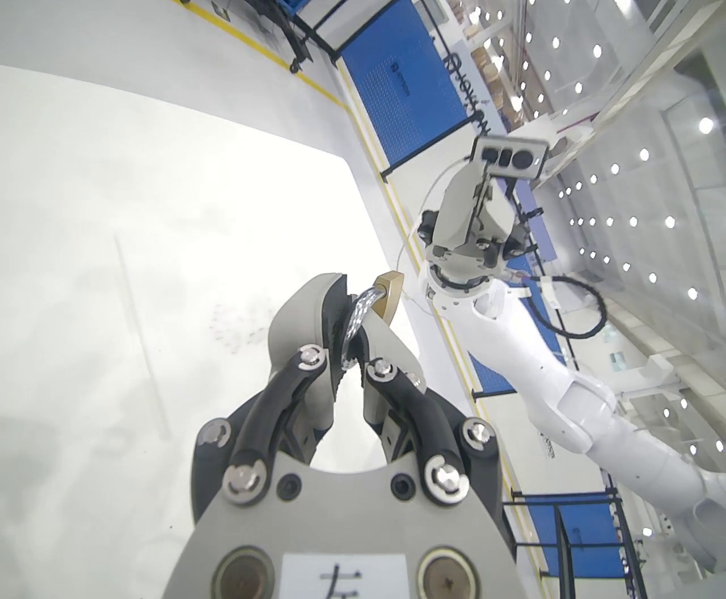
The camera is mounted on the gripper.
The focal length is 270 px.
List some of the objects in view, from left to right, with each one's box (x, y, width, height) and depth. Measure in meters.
- blue partition panel: [343, 0, 124, 164], 2.890 m
- blue partition panel: [526, 493, 98, 86], 3.623 m

